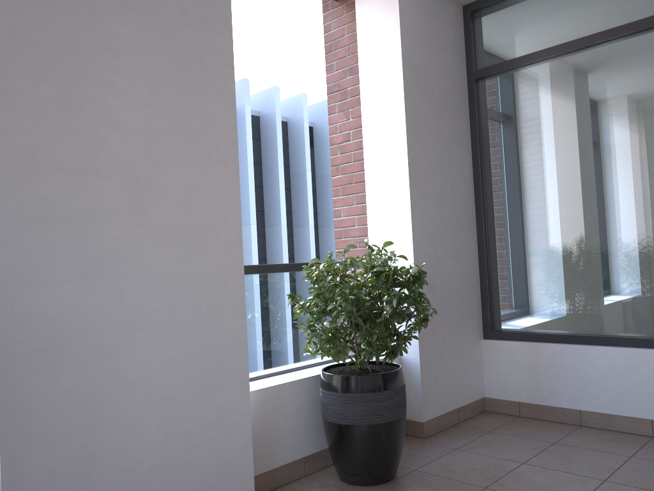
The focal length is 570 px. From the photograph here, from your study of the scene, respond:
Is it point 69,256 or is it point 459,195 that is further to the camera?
point 459,195

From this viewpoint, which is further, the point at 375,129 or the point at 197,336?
the point at 375,129

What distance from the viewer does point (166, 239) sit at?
2.27 meters

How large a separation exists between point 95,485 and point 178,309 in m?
0.69

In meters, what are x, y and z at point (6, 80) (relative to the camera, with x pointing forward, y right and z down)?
(1.88, -1.06, -0.55)

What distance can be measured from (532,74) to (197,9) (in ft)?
7.69

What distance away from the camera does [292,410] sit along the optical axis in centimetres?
289

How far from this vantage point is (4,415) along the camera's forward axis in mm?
1811

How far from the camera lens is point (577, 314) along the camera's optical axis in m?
3.59

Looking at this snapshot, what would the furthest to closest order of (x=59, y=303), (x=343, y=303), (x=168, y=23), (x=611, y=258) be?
(x=611, y=258) > (x=343, y=303) > (x=168, y=23) > (x=59, y=303)

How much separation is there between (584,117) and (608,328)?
4.32ft

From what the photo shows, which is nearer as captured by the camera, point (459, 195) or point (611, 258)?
point (611, 258)

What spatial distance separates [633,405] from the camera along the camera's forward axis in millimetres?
3311

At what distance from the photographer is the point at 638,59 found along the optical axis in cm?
333

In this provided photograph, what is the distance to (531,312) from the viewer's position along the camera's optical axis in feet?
12.4

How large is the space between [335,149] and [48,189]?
7.41 ft

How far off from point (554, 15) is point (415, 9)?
903 mm

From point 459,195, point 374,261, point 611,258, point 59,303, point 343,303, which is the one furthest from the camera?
point 459,195

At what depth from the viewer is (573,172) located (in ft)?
11.8

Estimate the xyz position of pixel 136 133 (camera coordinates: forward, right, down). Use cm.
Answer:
(220, -74, -43)

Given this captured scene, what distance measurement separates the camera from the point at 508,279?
390 cm

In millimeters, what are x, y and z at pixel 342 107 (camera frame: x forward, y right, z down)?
(3865, 107, -944)

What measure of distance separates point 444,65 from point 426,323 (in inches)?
77.6
